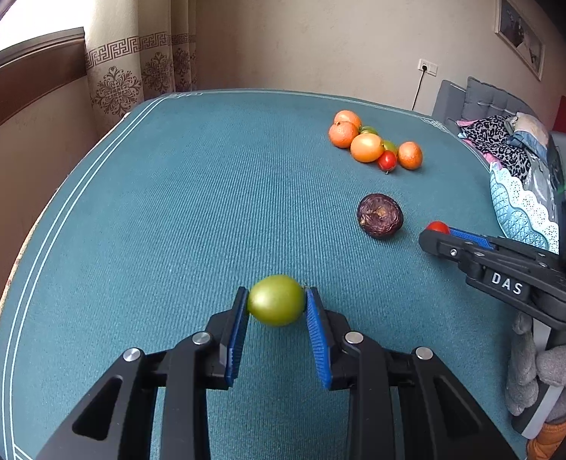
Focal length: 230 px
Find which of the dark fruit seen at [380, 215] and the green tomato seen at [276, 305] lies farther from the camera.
the dark fruit
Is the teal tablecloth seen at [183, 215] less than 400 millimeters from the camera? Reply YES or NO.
YES
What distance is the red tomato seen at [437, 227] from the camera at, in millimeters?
165 millimeters
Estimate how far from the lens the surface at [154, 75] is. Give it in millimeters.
533 millimeters
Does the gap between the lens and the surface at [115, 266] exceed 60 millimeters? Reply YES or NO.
YES
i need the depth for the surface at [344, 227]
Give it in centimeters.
20 centimeters
